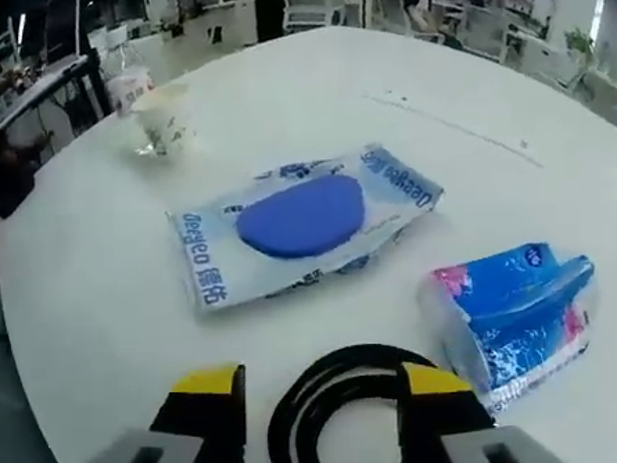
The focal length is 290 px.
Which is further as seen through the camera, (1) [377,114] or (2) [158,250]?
(1) [377,114]

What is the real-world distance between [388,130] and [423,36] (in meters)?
2.21

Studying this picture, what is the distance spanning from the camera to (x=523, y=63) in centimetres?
182.1

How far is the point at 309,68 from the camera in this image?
52.2 centimetres

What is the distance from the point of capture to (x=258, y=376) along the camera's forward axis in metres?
0.16

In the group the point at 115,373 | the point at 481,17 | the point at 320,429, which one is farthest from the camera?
the point at 481,17

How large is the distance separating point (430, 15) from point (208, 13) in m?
3.83

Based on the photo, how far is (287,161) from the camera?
0.999 feet

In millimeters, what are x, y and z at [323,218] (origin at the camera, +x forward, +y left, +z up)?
(229, -12, 10)

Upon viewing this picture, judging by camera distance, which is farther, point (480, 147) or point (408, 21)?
point (408, 21)

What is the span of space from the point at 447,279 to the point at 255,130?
28.6cm

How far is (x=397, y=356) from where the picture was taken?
0.516 feet

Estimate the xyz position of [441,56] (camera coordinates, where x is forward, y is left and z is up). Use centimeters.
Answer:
(63.2, -35.4, 48.2)

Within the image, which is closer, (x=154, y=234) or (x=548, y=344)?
(x=548, y=344)

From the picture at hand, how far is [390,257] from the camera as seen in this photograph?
0.22 meters

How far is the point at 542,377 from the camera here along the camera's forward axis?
136 millimetres

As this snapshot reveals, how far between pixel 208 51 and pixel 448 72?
436.4 centimetres

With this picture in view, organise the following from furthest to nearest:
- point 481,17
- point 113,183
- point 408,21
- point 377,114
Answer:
point 481,17
point 408,21
point 377,114
point 113,183

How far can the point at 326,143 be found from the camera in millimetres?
325

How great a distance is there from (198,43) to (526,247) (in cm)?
550.7

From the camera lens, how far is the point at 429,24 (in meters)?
1.75

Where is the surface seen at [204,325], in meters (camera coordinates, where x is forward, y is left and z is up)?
(0.186, 0.072, -0.064)

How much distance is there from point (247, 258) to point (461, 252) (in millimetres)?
169
